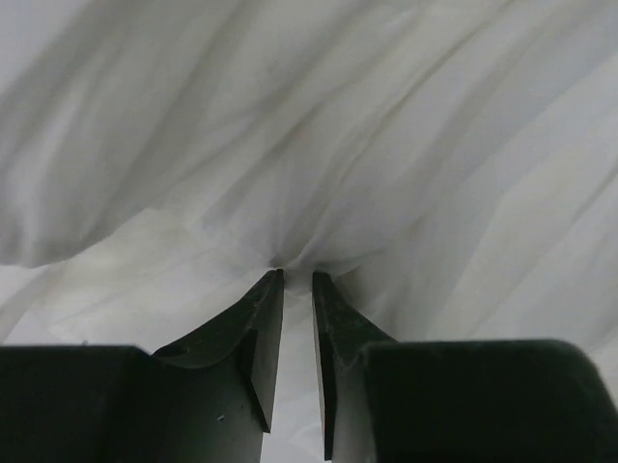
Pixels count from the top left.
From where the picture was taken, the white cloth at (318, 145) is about 0.12 m away.
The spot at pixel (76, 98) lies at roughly 0.12 m from the camera.
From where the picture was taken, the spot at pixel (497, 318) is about 0.15 m away.
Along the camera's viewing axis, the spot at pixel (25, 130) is 0.13 m out.
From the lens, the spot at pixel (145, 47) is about 0.11 m away.
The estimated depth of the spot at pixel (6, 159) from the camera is 0.13 m.
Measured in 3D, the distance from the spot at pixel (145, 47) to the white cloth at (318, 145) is 0.06 m.
